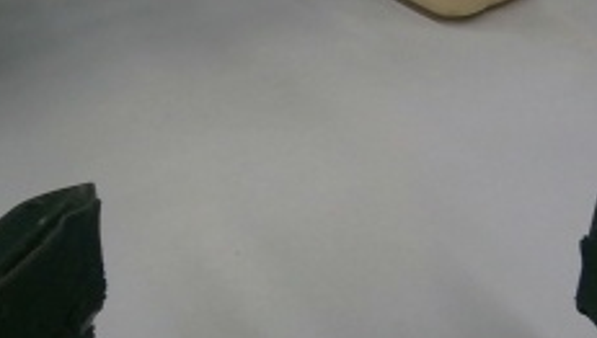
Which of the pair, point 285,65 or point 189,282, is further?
point 285,65

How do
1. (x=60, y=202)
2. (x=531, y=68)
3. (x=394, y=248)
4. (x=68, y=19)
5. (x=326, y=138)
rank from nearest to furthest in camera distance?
(x=60, y=202), (x=394, y=248), (x=326, y=138), (x=531, y=68), (x=68, y=19)

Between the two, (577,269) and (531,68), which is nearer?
(577,269)

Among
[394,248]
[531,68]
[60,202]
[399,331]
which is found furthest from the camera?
[531,68]

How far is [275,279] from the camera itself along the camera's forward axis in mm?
201

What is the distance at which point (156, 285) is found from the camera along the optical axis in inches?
7.90

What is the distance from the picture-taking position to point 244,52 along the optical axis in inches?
12.02

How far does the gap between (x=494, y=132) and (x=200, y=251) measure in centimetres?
14.0

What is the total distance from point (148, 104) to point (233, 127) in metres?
0.048

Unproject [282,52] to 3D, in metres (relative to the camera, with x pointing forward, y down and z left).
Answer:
(0.304, -0.063, 0.009)

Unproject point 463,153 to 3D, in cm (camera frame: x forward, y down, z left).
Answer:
(24.4, -0.7, -7.1)

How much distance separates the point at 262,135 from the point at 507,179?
0.351ft

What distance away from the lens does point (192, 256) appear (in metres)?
0.209

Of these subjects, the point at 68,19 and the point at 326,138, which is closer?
the point at 326,138

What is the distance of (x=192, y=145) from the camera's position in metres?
0.254

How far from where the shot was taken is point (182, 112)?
27.1 centimetres

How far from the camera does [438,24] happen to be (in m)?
0.319

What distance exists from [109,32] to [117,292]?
184 mm

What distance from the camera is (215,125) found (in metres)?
0.264

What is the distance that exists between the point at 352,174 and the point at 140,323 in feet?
0.341

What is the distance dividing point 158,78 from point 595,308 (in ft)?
0.802

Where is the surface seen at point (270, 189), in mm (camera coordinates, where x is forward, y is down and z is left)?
(233, 9, 12)

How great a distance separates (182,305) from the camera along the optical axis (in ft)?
0.638
